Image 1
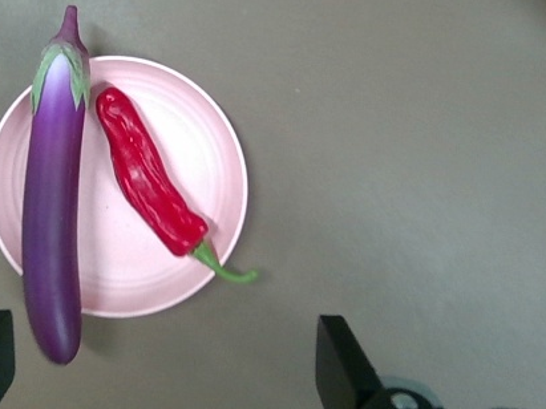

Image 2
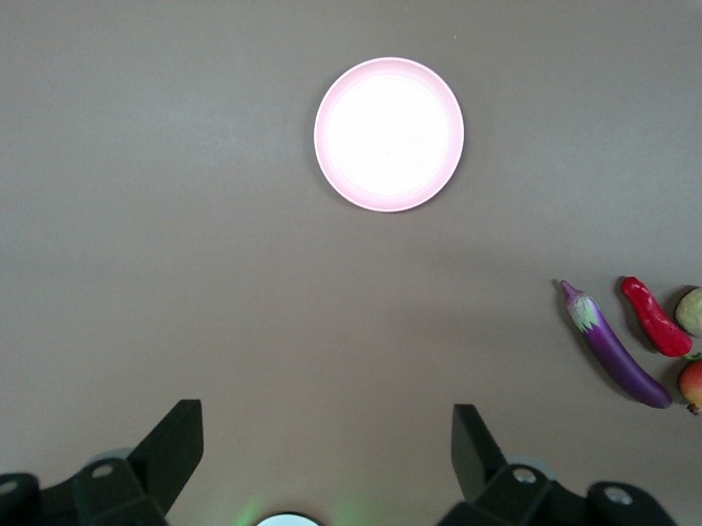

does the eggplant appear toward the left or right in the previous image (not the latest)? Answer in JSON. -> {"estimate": "left"}
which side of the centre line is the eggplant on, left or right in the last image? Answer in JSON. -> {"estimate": "right"}
